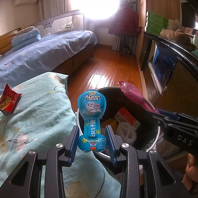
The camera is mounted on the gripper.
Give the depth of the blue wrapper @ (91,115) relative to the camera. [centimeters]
12.7cm.
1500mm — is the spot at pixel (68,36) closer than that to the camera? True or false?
True.
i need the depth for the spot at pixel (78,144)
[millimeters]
101mm.
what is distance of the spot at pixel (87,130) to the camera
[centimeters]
11.3cm.
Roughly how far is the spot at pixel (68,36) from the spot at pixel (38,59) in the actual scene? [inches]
21.8in.
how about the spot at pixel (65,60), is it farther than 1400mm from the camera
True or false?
False.
